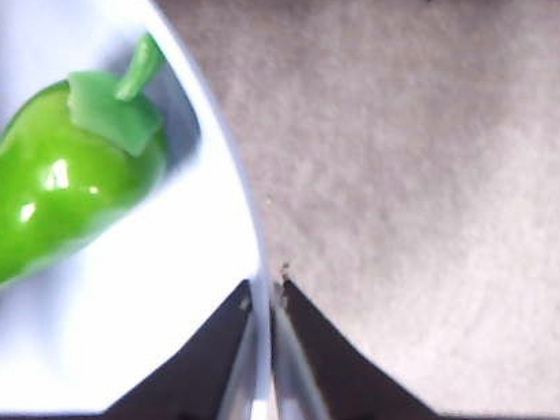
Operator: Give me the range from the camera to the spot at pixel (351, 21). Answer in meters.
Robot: About 0.203 meters.
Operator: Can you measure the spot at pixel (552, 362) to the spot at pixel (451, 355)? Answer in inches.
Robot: About 1.2 inches.
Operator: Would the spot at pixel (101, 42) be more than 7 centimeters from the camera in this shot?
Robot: Yes.
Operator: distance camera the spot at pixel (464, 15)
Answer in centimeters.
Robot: About 18.8 centimeters.
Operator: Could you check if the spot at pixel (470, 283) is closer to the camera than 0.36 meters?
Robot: Yes.
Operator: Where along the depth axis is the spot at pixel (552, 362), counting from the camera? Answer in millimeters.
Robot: About 198 millimeters.
